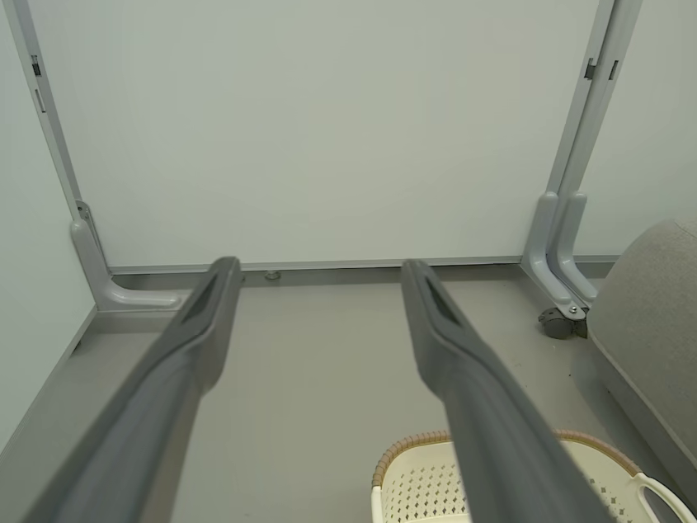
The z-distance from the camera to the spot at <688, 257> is 21.3 in.
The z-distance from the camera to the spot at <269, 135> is 28.8 in.
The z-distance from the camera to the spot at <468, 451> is 2.9 in.
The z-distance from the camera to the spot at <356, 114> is 28.9 in.
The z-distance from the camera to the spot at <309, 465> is 23.3 in.
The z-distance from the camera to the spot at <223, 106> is 27.2 in.
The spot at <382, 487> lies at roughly 17.2 in from the camera.
